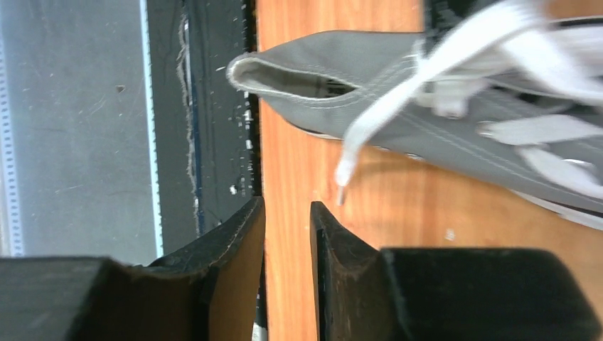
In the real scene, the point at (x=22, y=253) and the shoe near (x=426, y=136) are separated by 0.628 m, point to point.
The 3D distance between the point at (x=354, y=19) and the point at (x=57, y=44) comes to 0.397 m.
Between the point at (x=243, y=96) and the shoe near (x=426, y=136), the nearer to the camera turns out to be the shoe near (x=426, y=136).
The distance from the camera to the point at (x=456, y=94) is 0.112 m.
